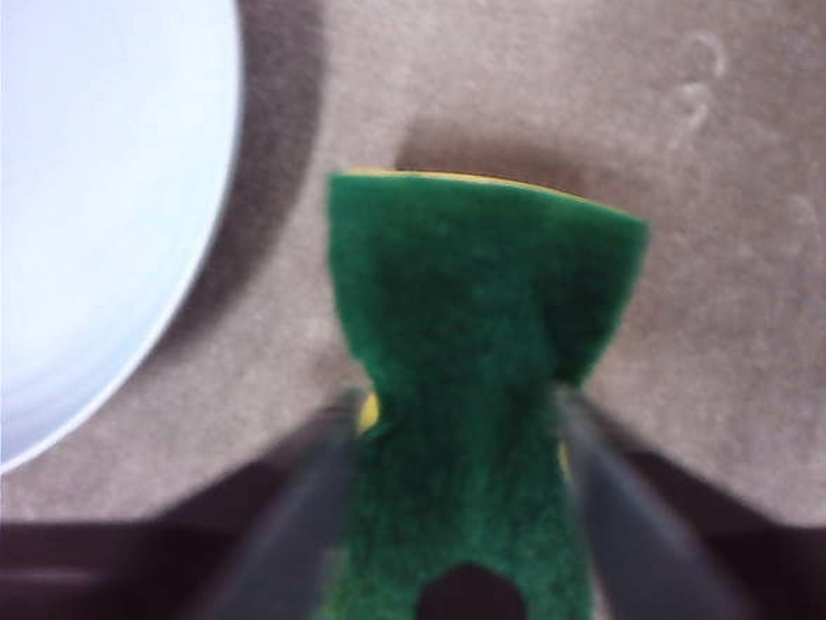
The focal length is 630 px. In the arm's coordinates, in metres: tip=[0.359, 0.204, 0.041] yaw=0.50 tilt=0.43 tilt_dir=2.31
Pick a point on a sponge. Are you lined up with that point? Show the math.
Sponge: at (482, 288)
Where the gripper would land: (460, 403)
Error right in the picture ~ 0.004 m
Error up in the picture ~ 0.024 m
Picture right, in the arm's axes = (cos(yaw), sin(yaw)) = (cos(0.50), sin(0.50)) = (0.878, 0.479)
Picture up, in the arm's axes = (-sin(yaw), cos(yaw)) = (-0.479, 0.878)
Move = error right * picture right + error up * picture up = 0.004 * (0.878, 0.479) + 0.024 * (-0.479, 0.878) = (-0.008, 0.023) m
New position = tip + move = (0.359, 0.204) + (-0.008, 0.023) = (0.351, 0.227) m
Length of the move = sqrt((-0.008)**2 + 0.023**2) = 0.024 m
Lined up (within 0.02 m)? 0.024 >= 0.02, so no
